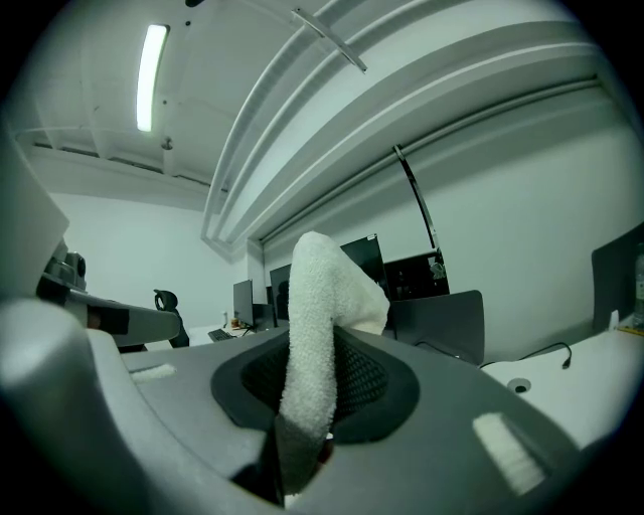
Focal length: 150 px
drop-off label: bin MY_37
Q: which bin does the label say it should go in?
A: it should go in bin MY_37.
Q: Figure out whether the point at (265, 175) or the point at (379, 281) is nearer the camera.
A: the point at (379, 281)
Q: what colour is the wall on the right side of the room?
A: the wall is white, with a slightly greenish grey tint.
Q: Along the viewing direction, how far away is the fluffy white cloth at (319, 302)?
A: ~98 millimetres
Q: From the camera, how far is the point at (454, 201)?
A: ~449 millimetres
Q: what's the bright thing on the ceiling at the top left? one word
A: light
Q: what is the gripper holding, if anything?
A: a fluffy white cloth
